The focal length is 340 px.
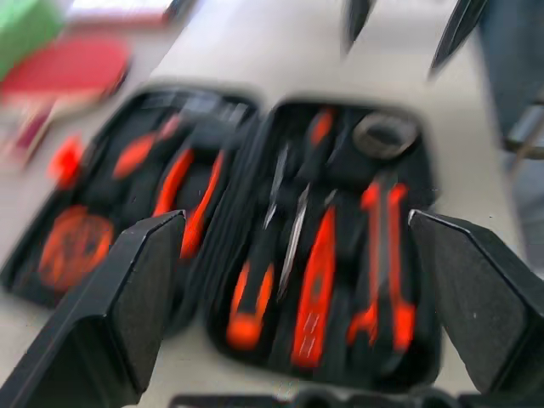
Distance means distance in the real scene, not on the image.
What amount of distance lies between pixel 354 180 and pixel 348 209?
0.097 ft

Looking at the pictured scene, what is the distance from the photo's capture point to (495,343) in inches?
2.60

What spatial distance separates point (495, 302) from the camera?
0.217 ft

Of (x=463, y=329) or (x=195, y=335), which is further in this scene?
(x=195, y=335)

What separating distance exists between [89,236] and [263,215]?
0.425 feet

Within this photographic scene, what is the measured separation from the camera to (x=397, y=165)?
0.280 metres

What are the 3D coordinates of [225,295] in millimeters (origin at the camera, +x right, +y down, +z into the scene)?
(-30, 59, 222)

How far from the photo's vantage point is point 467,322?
0.075 m

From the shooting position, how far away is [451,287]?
0.082m

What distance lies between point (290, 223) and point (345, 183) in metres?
0.060

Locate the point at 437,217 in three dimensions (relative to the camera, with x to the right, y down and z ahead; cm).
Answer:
(4.5, 0.3, 9.1)

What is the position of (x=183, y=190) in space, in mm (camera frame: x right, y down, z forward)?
(-72, -13, 278)

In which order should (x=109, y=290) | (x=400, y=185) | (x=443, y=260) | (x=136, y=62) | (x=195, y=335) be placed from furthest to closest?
(x=136, y=62) → (x=400, y=185) → (x=195, y=335) → (x=443, y=260) → (x=109, y=290)

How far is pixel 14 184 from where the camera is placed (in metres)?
0.320

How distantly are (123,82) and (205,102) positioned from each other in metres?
0.155

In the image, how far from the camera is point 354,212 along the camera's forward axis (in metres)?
0.257

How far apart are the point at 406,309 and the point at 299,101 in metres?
0.212

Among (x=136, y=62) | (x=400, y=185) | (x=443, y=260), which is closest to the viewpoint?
(x=443, y=260)

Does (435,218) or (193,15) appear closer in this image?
(435,218)

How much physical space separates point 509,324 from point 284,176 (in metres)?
0.228

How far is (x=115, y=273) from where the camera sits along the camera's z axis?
66 mm

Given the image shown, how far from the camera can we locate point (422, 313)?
0.207 m
